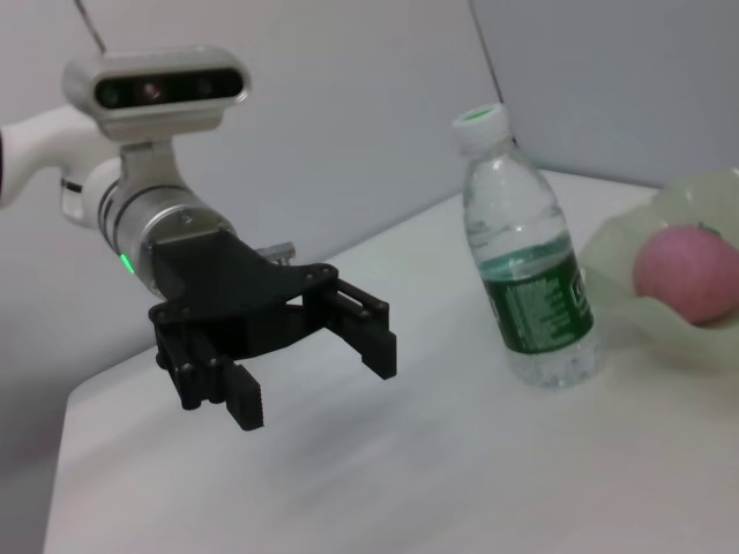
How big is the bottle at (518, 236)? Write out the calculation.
Physical size ≈ 18.1 cm
Edge pixels: (476, 110), (568, 386)
Apparent size = √((568 − 476)² + (386 − 110)²) = 291 px
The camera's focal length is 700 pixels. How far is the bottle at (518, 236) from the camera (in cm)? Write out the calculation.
Depth = focal length × physical size ÷ apparent size = 700 × 18.1 ÷ 291 = 43.5 cm
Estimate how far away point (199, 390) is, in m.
0.27
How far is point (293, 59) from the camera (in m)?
0.78
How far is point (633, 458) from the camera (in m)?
0.37
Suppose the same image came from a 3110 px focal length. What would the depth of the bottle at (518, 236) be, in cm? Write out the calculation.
Depth = focal length × physical size ÷ apparent size = 3110 × 18.1 ÷ 291 = 193.4 cm
